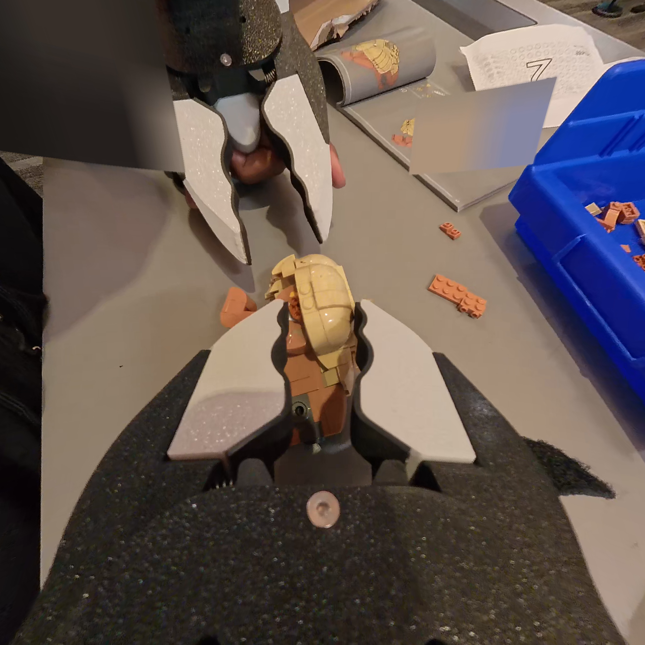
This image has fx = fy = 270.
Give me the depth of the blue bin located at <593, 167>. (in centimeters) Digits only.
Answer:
19.4
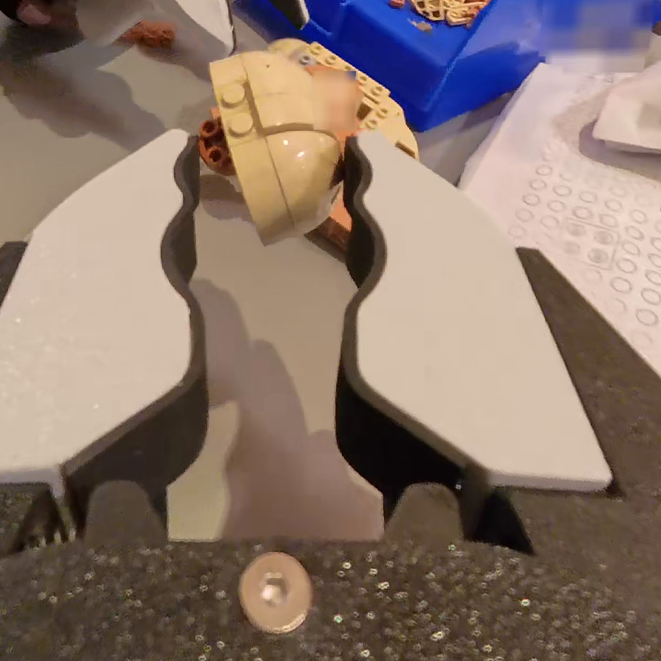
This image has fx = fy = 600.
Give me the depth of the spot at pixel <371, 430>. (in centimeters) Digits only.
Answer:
7.7
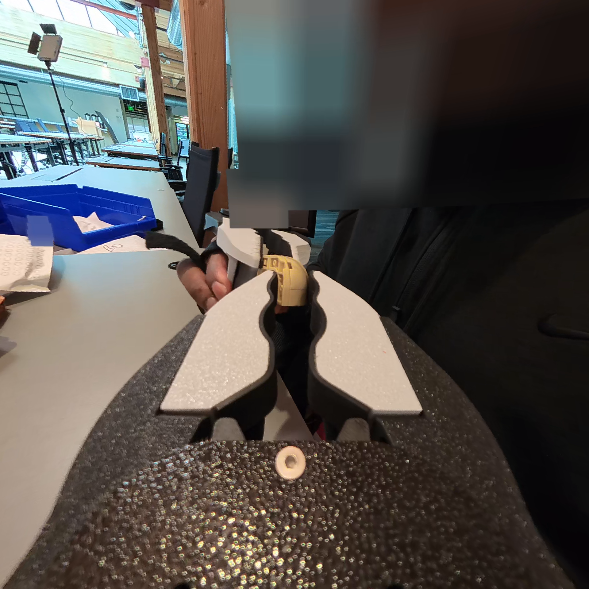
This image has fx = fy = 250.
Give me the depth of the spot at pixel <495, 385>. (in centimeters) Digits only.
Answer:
15.4
